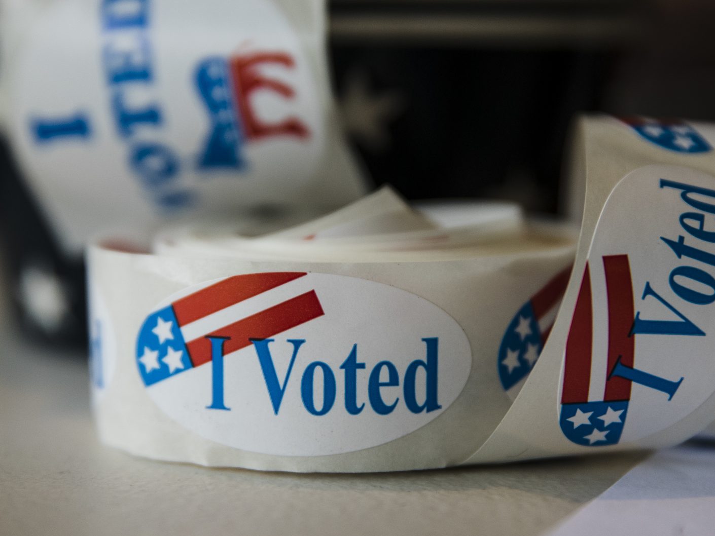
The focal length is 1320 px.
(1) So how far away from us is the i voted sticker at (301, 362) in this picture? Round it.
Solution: Around 19 cm.
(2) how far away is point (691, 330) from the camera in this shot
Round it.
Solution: Around 19 cm.
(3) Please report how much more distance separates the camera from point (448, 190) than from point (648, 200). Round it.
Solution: Around 7 cm.
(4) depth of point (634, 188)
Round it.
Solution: Around 19 cm.
